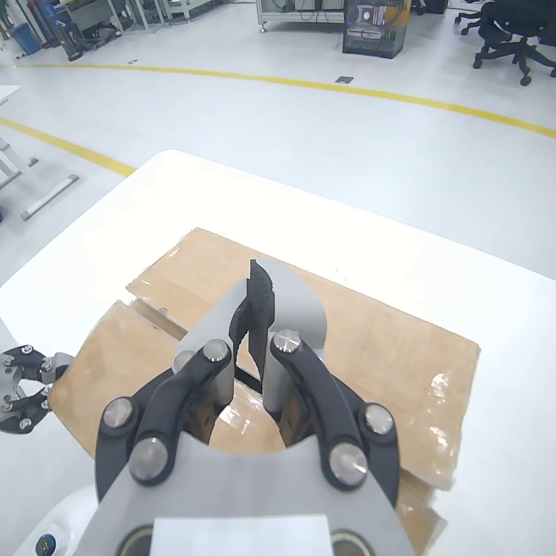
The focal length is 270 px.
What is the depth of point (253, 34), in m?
2.868
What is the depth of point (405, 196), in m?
1.307
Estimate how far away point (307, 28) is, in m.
2.735
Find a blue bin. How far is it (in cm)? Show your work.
Location: (24, 38)
Edges: (17, 25), (34, 53)
Apparent size = √((34 - 17)² + (53 - 25)²) = 33 px
True size ≈ 47.1 cm
Distance = focal length · true size / apparent size = 270 · 47.1 / 33 = 385.4 cm
